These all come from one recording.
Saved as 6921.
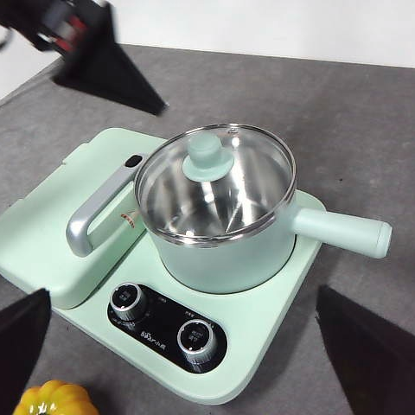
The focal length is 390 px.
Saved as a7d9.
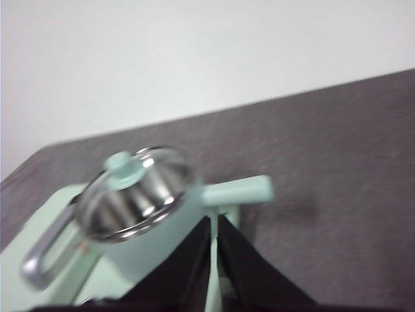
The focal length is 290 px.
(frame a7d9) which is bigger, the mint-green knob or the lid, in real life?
lid
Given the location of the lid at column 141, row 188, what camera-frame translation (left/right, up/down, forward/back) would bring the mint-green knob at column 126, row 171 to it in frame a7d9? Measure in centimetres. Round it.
2 to the right, 2 down and 0 forward
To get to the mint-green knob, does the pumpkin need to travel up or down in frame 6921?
up
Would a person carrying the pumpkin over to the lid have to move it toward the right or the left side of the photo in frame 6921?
right
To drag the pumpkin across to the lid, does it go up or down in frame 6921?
up
